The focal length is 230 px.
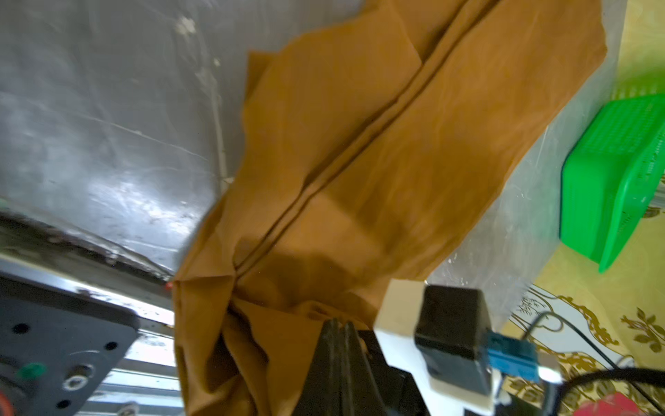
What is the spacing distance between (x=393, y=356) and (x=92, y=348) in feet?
0.58

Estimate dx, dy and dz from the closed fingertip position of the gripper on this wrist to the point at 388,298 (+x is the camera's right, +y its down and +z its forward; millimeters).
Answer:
(28, -4, 24)

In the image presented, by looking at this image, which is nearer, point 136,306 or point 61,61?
point 61,61

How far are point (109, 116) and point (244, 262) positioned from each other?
0.11 metres

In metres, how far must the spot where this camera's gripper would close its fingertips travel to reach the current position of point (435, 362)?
0.05

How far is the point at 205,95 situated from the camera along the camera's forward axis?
13.8 cm

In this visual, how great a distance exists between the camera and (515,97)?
24.4 centimetres

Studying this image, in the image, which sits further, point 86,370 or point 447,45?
point 447,45

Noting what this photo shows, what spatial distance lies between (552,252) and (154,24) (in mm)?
904

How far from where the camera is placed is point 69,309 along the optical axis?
0.13 metres

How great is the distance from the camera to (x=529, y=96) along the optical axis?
0.25 m

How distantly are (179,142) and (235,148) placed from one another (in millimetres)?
31

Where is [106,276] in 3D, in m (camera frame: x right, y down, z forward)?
(-0.140, 0.043, 0.143)

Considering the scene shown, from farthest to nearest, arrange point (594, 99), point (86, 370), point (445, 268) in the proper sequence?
point (594, 99) → point (445, 268) → point (86, 370)

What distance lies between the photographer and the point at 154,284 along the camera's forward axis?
0.520 ft

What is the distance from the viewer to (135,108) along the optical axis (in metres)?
0.12

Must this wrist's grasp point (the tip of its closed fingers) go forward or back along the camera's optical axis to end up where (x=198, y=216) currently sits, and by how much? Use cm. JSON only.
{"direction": "forward", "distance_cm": 6.0}

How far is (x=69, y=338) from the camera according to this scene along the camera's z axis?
0.448 feet

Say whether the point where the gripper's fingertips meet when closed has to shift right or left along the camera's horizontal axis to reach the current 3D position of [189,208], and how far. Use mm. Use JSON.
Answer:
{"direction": "left", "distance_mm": 94}

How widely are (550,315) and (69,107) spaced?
94.1cm

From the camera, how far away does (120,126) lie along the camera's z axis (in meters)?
0.12

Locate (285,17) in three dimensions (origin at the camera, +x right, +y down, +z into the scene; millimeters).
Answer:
(-31, -109, 146)

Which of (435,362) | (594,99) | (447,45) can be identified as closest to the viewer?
(435,362)

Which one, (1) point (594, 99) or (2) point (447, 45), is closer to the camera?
(2) point (447, 45)

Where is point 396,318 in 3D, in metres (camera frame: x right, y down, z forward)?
(0.030, 0.052, 0.110)

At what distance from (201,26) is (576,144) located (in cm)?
67.4

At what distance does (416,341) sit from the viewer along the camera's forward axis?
101mm
